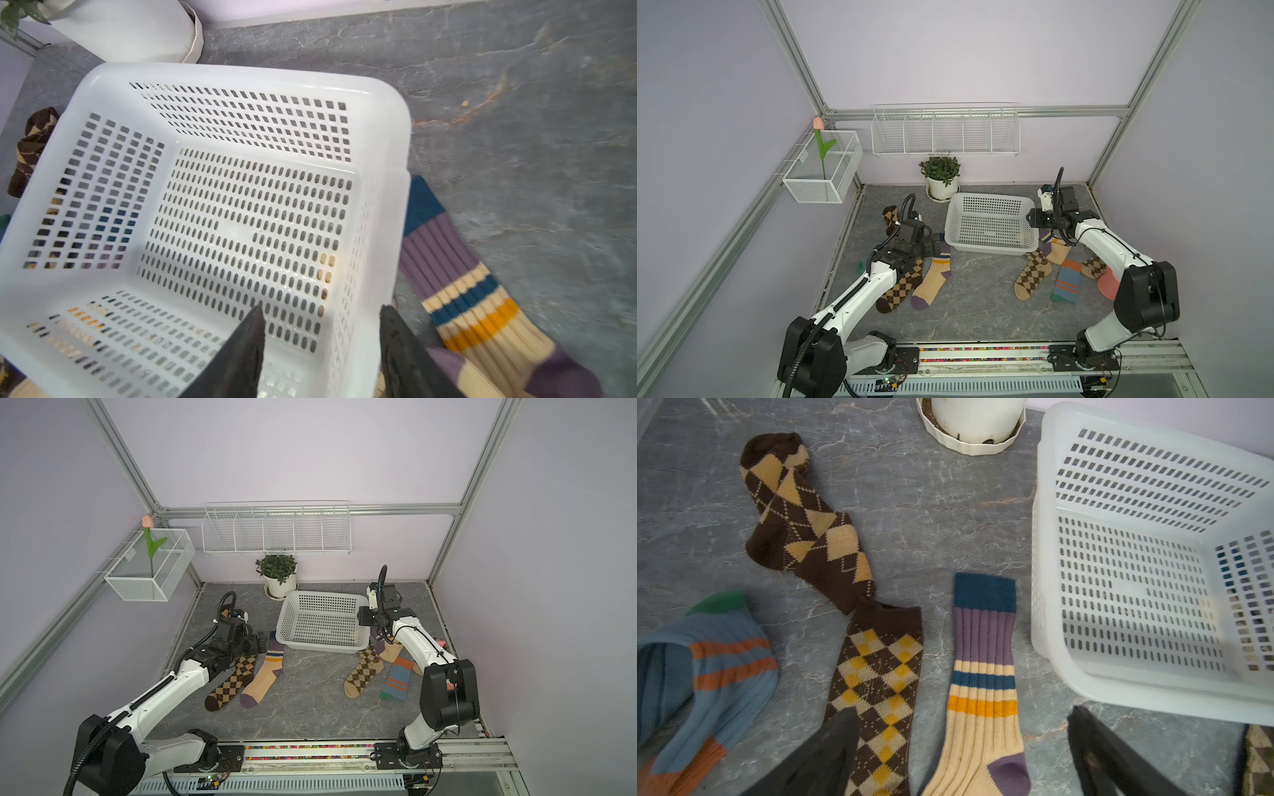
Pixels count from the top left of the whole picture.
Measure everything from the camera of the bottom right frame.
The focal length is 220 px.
Which way, and how far, should the hand shift sideways to be centered on the dark-brown argyle sock seen at (878, 690)?
(1) 76 mm right (2) 76 mm left
2
How far would the fingers have to move in a straight line to touch the cream sock seen at (981, 708)?
(1) 221 mm (2) 345 mm (3) 91 mm (4) 141 mm
4
how far is the dark-brown argyle sock seen at (878, 690) in front of gripper along the direction its pointing
(1) 125 mm (2) 88 mm
2
